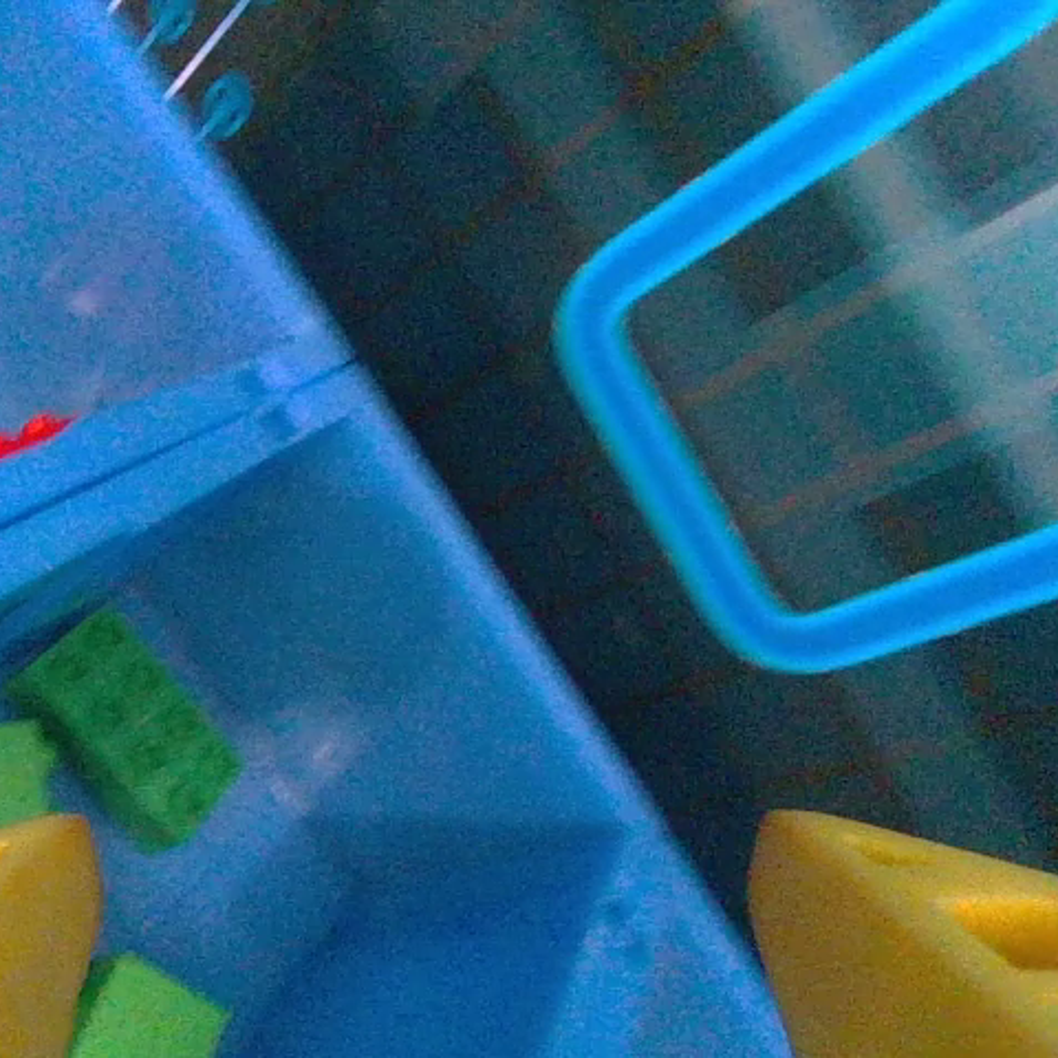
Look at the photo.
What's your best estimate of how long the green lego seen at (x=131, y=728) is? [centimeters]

6.2 cm.

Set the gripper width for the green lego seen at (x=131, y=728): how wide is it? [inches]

1.4 in.

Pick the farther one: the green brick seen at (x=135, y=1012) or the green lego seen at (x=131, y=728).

The green lego.

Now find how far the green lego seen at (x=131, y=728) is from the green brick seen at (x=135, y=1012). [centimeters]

7.0 cm.

